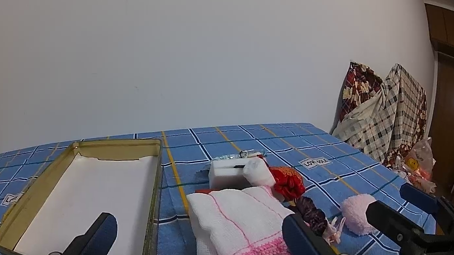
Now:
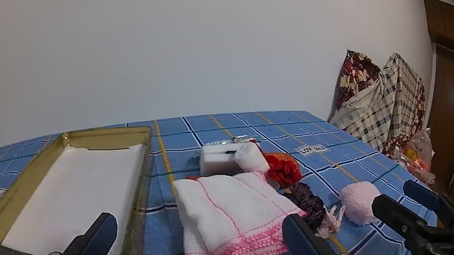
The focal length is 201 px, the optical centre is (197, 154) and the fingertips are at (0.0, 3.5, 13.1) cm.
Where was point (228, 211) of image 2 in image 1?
[238, 223]
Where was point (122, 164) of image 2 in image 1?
[133, 176]
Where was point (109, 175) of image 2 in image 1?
[121, 186]
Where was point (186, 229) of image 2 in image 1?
[199, 239]
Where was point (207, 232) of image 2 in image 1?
[220, 242]
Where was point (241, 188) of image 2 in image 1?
[250, 201]
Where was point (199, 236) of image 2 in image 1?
[212, 246]
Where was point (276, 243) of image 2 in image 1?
[281, 252]
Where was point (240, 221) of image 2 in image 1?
[250, 232]
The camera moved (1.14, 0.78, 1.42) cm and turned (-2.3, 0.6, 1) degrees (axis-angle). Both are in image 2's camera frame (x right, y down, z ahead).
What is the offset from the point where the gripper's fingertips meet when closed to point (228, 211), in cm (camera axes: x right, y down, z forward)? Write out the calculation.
In image 1: (238, 223)
Lens distortion: small
Corrected for the turn = (238, 223) rotated by (2.3, -0.6, -1) degrees = (236, 213)
Disparity in x = 236 - 228 = 8 px, too small to triangulate
Depth ≈ 17.2 cm
Right of the camera ≈ 2.7 cm
Down from the camera ≈ 5.1 cm
From the fingertips = (right, down, depth) - fingertips = (2.7, 5.1, 17.2) - (0.0, 3.5, 13.1) = (2.7, 1.6, 4.1) cm
Between the fingers? no
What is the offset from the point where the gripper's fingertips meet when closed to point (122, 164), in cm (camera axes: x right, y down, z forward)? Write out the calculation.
In image 1: (133, 176)
Lens distortion: small
Corrected for the turn = (133, 176) rotated by (2.3, -0.6, -1) degrees = (131, 169)
Disparity in x = 131 - 122 = 9 px, too small to triangulate
Depth ≈ 30.8 cm
Right of the camera ≈ -12.2 cm
Down from the camera ≈ 1.7 cm
From the fingertips = (right, down, depth) - fingertips = (-12.2, 1.7, 30.8) - (0.0, 3.5, 13.1) = (-12.2, -1.8, 17.7) cm
Between the fingers? no
